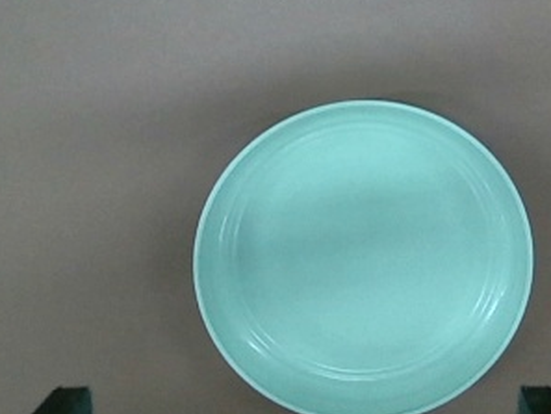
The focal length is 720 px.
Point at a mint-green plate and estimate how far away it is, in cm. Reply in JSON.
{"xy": [366, 238], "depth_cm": 43.9}
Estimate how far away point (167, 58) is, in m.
0.420
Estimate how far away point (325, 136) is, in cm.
42.7
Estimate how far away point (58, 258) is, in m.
0.439
